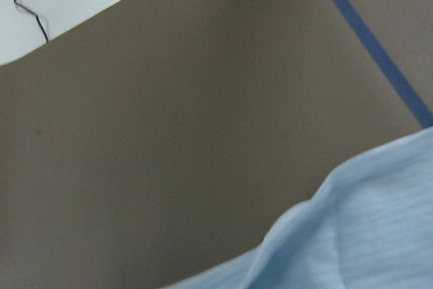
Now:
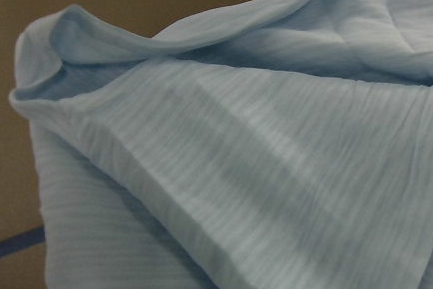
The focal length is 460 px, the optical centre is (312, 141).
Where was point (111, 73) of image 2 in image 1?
out of view
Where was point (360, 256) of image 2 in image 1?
out of view
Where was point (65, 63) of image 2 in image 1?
out of view
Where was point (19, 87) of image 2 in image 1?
out of view
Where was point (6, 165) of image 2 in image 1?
out of view
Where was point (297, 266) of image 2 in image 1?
out of view
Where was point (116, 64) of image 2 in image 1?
out of view
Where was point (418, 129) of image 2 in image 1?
out of view
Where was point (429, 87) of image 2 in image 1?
out of view
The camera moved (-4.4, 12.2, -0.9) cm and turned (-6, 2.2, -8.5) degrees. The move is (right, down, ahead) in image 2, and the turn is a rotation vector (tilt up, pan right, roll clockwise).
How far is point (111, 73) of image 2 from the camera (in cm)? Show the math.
Same point in image 1: out of view, so can't triangulate
Depth by eye ≈ 23.8 cm
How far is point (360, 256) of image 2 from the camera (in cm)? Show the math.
Same point in image 1: out of view, so can't triangulate
Depth by eye ≈ 17.9 cm
